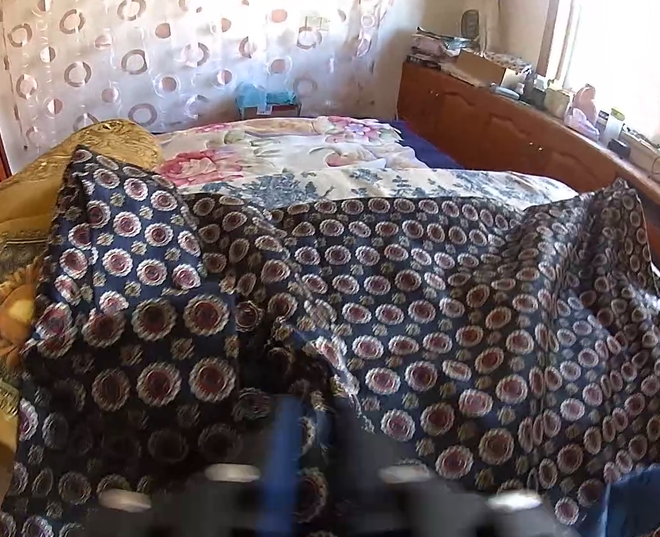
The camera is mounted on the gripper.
Locate a floral bedspread with one point.
(306, 151)

Tell me how far into the scene the spot at pixel (361, 316) sits, measured from the camera.
approximately 0.6 feet

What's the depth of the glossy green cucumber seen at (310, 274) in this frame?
not in the image

Out of the spot at pixel (428, 60) and the sheer curtain seen at (191, 30), which is closer in?
the sheer curtain seen at (191, 30)

